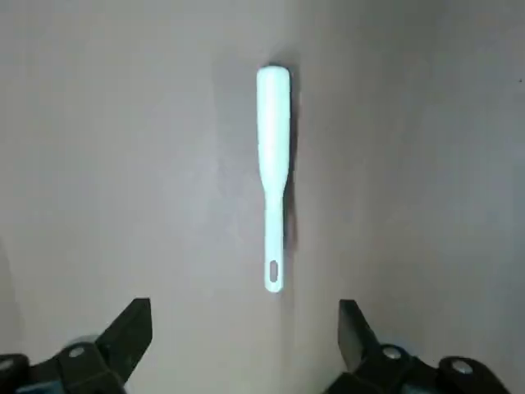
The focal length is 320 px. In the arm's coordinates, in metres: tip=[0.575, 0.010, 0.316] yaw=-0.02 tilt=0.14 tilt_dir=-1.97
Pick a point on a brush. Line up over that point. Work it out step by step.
Brush: at (272, 176)
Spot straight below the gripper: (271, 190)
Offset right in the image ≈ 0.003 m
Offset up in the image ≈ 0.017 m
Image right, in the arm's axes = (cos(yaw), sin(yaw)) = (cos(-0.02), sin(-0.02)) = (1.000, -0.020)
Image up, in the arm's axes = (-sin(yaw), cos(yaw)) = (0.020, 1.000)
Move = offset right × image right + offset up × image up = 0.003 × (1.000, -0.020) + 0.017 × (0.020, 1.000) = (0.003, 0.017) m
Target = tip + move = (0.575, 0.010) + (0.003, 0.017) = (0.578, 0.027) m
Length of the move = √(0.003² + 0.017²) = 0.017 m
Already lined up (within 0.02 m)? 0.017 < 0.02, so yes
